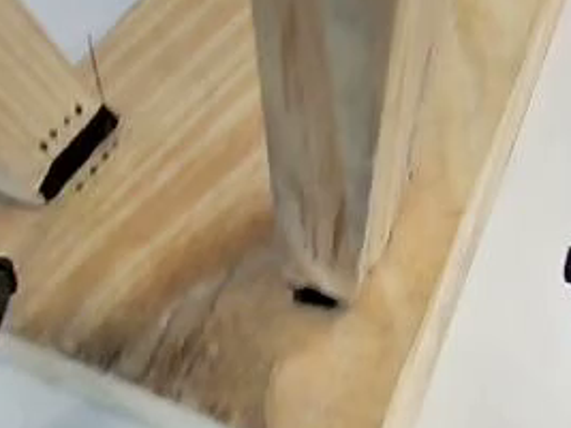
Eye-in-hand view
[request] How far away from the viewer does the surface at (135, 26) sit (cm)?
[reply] approx. 21.4 cm
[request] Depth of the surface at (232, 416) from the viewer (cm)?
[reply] approx. 12.7 cm
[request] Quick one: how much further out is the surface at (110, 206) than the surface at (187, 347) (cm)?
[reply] approx. 2.8 cm
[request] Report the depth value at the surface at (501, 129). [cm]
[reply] approx. 16.7 cm
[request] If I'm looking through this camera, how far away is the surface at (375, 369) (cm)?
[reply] approx. 12.9 cm
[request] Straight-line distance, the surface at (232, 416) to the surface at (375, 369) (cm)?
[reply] approx. 2.9 cm
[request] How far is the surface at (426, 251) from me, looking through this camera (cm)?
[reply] approx. 14.4 cm
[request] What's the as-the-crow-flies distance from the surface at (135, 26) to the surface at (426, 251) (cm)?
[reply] approx. 12.8 cm
